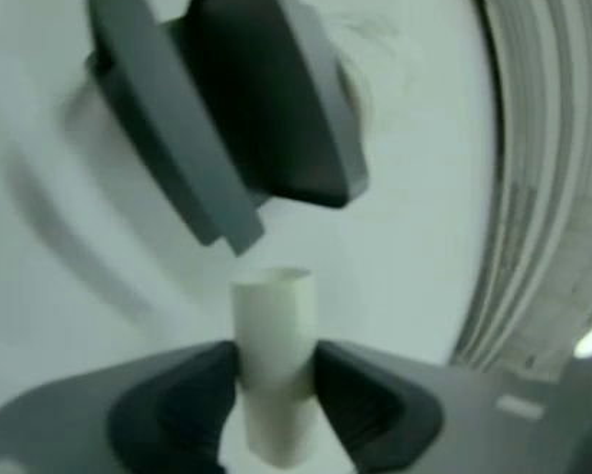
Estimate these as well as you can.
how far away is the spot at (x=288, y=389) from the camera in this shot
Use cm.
About 8.7 centimetres.

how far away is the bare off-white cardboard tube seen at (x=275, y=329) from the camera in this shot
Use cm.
About 8.5 centimetres.

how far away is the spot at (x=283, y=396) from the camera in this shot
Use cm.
About 8.6 centimetres.

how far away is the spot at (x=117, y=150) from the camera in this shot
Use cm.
About 11.2 centimetres.

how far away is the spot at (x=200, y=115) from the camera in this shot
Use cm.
About 6.8 centimetres.

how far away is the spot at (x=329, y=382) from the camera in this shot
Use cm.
About 8.3 centimetres.

